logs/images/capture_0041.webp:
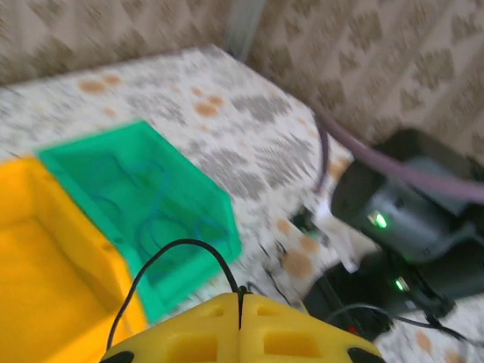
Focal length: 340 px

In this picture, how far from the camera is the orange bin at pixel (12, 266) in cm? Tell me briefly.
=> The orange bin at pixel (12, 266) sits about 29.8 centimeters away.
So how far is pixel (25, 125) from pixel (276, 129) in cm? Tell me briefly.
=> ~38.0 centimeters
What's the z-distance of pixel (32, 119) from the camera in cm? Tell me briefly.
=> It's about 43.9 centimeters away.
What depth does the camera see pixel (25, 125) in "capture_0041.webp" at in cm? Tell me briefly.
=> It's about 42.8 centimeters away.
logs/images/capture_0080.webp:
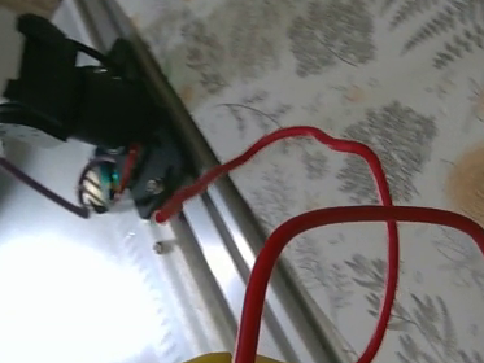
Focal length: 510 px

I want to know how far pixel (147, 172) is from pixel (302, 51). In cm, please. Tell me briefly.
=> Best guess: 17.0 centimeters.
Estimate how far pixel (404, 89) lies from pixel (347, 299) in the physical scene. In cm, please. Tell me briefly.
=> Straight line: 11.8 centimeters.
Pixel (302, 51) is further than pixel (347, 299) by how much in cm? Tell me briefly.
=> Pixel (302, 51) is farther by 5.7 centimeters.
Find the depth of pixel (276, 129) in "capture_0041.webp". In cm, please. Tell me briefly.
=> Around 60.2 centimeters.
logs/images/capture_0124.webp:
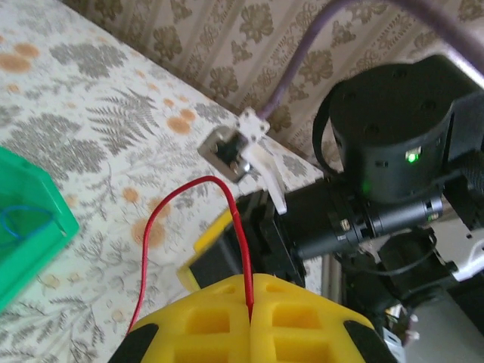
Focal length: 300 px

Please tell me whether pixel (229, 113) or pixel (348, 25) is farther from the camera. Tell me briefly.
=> That's pixel (229, 113).
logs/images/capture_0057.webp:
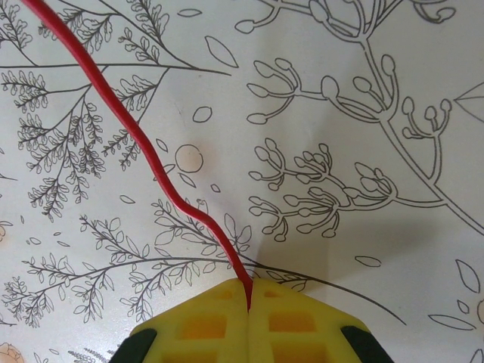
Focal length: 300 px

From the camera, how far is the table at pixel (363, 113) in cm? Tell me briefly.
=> Depth: 7.2 centimeters.
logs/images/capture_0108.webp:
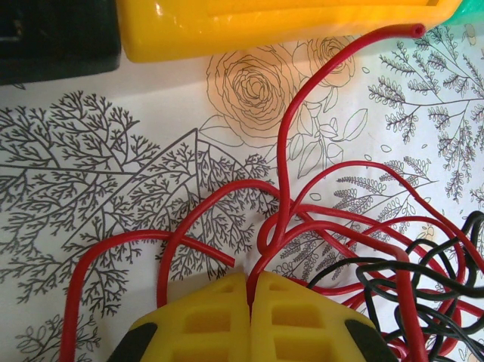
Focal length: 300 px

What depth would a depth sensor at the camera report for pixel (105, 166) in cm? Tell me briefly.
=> Pixel (105, 166) sits about 8.2 centimeters away.
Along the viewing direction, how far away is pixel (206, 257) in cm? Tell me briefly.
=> The camera is 9.3 centimeters from pixel (206, 257).
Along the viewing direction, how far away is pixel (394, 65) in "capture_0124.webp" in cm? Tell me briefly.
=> I'd estimate 15.9 centimeters.
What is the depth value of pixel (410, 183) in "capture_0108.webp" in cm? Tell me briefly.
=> 14.1 centimeters.
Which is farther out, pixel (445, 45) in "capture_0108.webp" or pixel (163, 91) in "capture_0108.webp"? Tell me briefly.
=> That would be pixel (445, 45) in "capture_0108.webp".
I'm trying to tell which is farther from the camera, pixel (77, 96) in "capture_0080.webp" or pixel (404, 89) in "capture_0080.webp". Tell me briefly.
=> That's pixel (77, 96) in "capture_0080.webp".
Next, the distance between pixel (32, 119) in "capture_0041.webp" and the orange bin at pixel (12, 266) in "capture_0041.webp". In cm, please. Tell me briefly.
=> 22.2 centimeters
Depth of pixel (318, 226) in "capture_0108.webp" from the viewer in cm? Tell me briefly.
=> Depth: 10.7 centimeters.
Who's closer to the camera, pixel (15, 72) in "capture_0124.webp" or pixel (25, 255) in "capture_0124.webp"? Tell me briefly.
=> The closer one is pixel (25, 255) in "capture_0124.webp".
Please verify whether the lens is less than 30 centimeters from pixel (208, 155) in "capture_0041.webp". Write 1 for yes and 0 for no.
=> 0
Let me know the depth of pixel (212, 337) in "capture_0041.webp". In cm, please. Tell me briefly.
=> It's roughly 7.1 centimeters from the lens.
